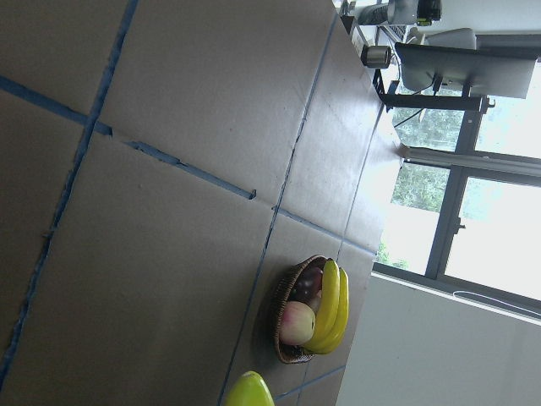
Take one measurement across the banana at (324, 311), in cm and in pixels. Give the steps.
True span ~ 16.6 cm
Endpoints: (315, 345), (337, 265)
Span in the image = sqrt((337 - 315)**2 + (345 - 265)**2) = 83 px
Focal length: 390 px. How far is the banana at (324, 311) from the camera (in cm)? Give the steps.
Depth = focal length * true span / span in the image = 390 * 16.6 / 83 = 78.0 cm
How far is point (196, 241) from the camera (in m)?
0.533
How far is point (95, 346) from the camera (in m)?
0.422
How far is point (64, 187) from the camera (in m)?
0.358
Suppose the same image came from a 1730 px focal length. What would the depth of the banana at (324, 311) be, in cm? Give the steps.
Depth = focal length * true span / span in the image = 1730 * 16.6 / 83 = 346.0 cm
